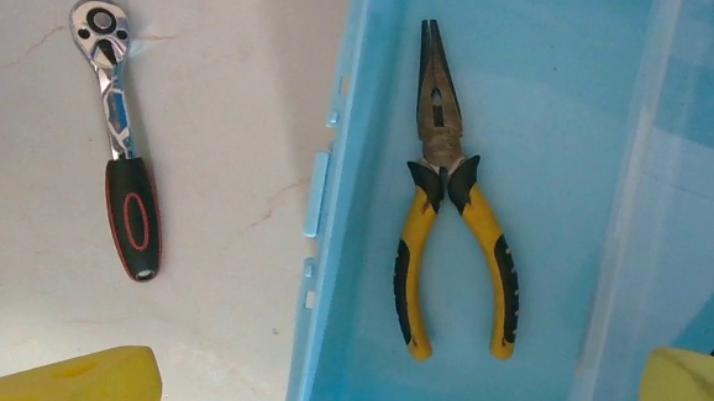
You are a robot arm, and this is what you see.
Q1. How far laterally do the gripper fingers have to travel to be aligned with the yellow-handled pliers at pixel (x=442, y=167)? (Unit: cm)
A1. Right 2.1 centimeters.

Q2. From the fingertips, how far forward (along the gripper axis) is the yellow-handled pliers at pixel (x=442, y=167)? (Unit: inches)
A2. Approx. 5.6 inches.

